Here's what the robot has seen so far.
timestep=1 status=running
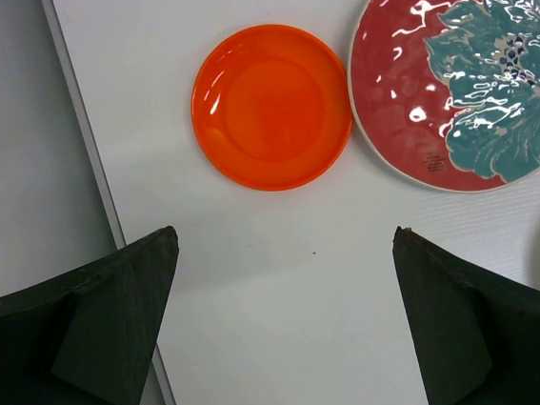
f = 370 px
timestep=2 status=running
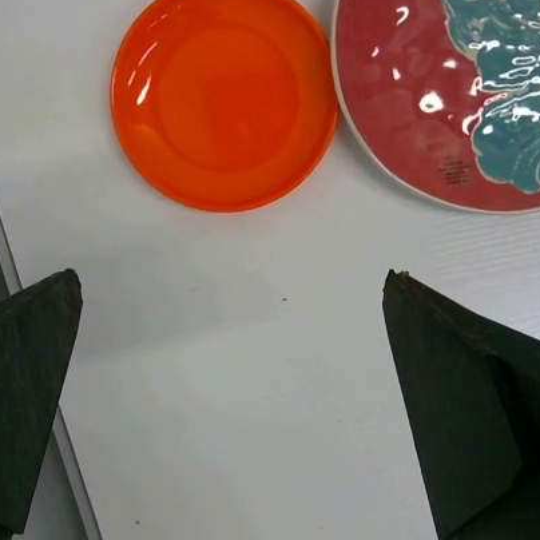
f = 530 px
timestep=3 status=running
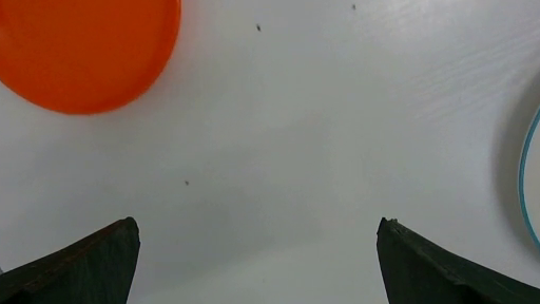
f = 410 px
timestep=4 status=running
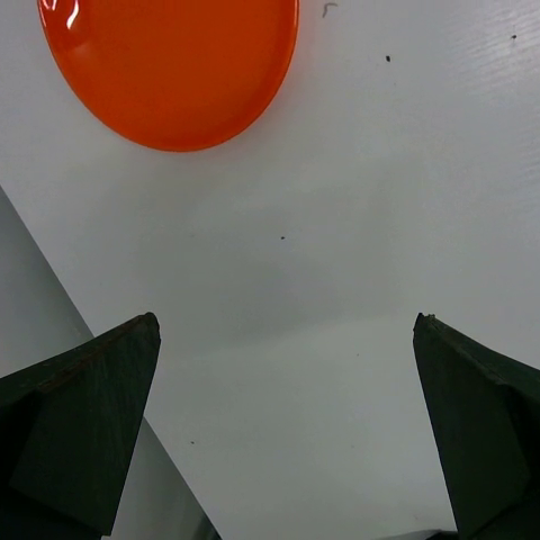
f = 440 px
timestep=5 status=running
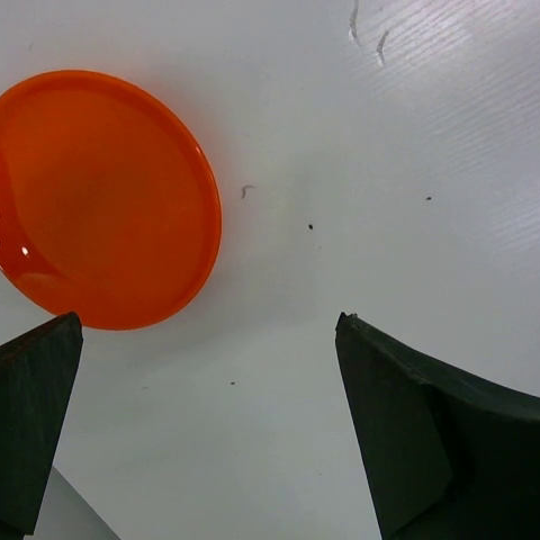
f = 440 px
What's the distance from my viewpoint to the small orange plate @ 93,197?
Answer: It's roughly 253 mm from the lens.
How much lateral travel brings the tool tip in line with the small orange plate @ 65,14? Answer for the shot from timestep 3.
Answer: Something like 131 mm to the left.
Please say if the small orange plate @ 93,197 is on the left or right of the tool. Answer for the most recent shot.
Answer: Easy: left.
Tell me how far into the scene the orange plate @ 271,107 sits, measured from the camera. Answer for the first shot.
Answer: 352 mm, roughly.
